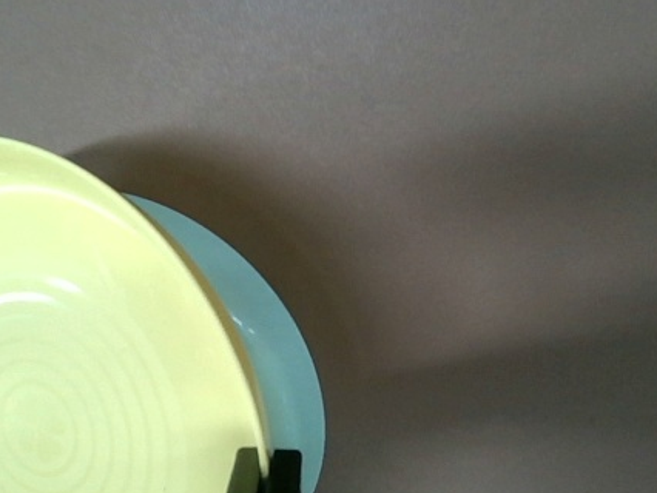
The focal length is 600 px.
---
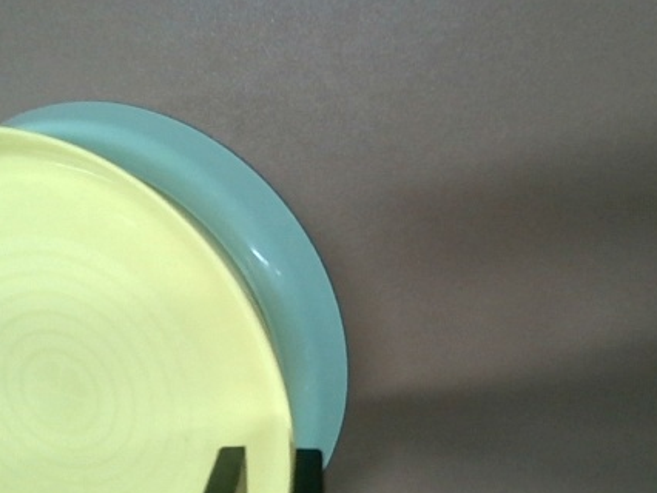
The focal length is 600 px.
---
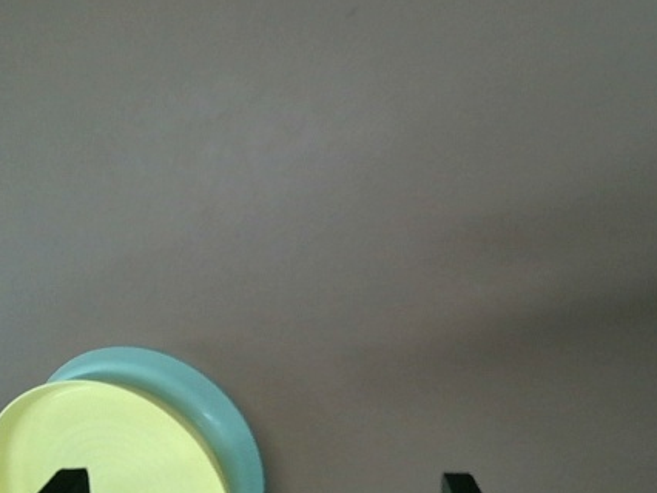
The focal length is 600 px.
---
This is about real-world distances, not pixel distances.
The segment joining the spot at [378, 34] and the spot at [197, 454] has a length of twenty-eight centimetres.
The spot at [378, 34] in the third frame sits thirty-three centimetres from the camera.
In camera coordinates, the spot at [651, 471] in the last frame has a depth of thirty-four centimetres.
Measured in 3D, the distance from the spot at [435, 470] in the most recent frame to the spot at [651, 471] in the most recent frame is twelve centimetres.
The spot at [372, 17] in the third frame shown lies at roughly thirty-three centimetres from the camera.
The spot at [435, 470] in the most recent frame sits thirty-six centimetres from the camera.
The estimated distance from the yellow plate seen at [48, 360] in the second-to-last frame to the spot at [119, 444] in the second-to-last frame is four centimetres.
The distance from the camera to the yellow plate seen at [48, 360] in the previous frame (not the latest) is twenty centimetres.
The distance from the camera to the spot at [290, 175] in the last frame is thirty-six centimetres.
